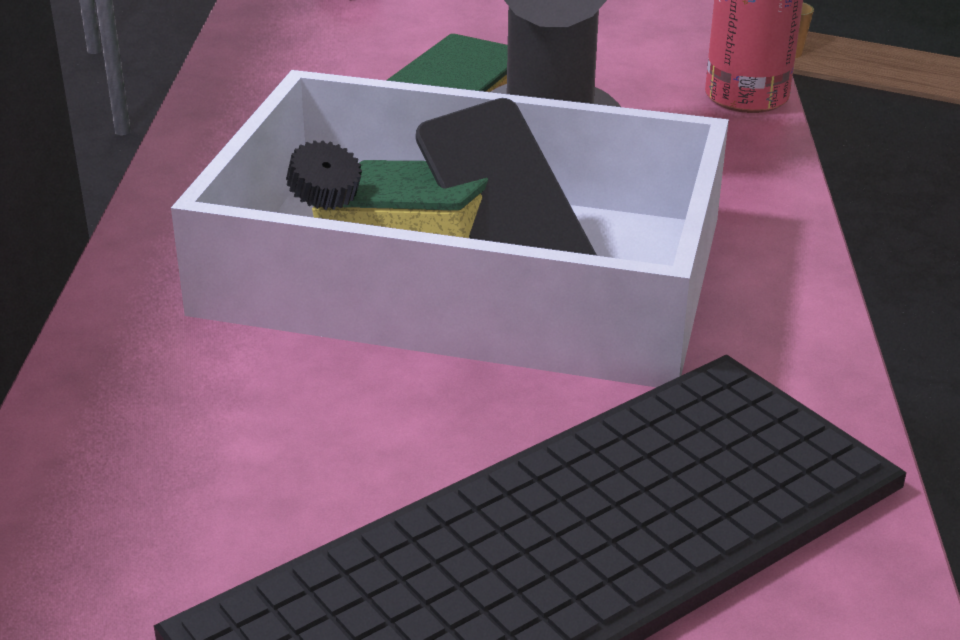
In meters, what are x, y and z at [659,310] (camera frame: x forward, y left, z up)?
(0.791, -0.098, 0.005)

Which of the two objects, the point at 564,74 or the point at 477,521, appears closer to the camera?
the point at 477,521

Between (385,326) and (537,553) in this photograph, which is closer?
(537,553)

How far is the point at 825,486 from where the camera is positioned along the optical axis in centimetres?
72.6

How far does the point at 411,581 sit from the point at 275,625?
6.6 centimetres

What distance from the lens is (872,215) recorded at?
7.717 ft

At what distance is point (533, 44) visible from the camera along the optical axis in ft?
3.238

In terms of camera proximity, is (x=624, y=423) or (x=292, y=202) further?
(x=292, y=202)

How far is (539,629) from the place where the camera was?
640 millimetres

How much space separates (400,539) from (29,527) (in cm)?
18.8

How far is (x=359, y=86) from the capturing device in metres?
0.978

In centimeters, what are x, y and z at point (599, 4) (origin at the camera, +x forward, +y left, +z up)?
(95.2, -7.9, 20.8)

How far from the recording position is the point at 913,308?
212.3 cm

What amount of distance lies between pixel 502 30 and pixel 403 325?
1.595ft

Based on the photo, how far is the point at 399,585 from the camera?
662 millimetres

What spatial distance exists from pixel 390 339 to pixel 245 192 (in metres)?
0.150

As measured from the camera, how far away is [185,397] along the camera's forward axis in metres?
0.808
